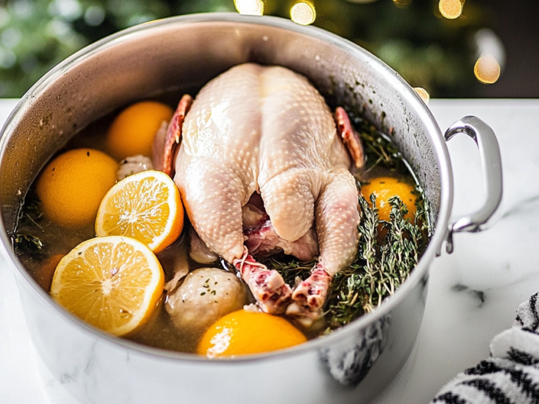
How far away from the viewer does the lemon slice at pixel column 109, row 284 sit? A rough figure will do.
69 centimeters
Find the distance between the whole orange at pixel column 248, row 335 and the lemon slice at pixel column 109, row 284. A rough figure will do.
10 centimeters
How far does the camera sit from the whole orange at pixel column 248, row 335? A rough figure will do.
66 centimeters
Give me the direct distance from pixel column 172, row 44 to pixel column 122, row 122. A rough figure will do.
8 centimeters
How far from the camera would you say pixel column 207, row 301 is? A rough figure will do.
70 centimeters
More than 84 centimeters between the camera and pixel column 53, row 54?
yep
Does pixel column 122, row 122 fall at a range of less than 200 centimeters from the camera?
yep
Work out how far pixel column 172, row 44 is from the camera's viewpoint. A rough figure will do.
82 centimeters
